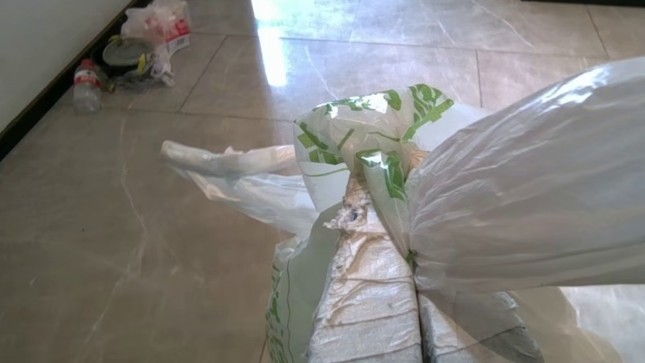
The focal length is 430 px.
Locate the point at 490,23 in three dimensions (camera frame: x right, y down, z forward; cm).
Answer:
(57.6, -54.1, 145.2)

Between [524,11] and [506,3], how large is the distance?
0.267 feet

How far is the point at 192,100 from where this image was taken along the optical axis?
1249 millimetres

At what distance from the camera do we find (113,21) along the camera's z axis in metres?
1.50

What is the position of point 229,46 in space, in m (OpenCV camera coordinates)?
(-0.294, -0.433, 1.436)

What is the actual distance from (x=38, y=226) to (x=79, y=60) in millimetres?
610

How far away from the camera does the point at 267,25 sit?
1.51 meters

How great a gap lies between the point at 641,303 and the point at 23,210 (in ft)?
4.21

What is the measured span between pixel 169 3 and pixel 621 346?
1504mm

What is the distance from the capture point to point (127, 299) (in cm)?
84.2

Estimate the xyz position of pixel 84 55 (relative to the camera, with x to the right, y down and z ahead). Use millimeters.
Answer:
(-714, -380, 1386)

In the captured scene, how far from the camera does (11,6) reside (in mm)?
1138

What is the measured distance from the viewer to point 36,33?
3.999 feet

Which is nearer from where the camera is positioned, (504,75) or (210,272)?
(210,272)

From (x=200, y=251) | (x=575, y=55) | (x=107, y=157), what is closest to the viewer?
(x=200, y=251)

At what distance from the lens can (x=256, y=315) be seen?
31.36 inches

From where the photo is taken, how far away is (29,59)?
120.2 centimetres

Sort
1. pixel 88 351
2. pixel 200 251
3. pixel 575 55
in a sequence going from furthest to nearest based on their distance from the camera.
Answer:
pixel 575 55 → pixel 200 251 → pixel 88 351

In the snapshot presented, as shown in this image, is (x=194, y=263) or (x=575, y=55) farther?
(x=575, y=55)

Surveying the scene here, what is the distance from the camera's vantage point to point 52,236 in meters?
0.96

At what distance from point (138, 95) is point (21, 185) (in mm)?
376

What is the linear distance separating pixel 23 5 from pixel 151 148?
490 mm

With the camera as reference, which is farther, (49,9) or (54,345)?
(49,9)
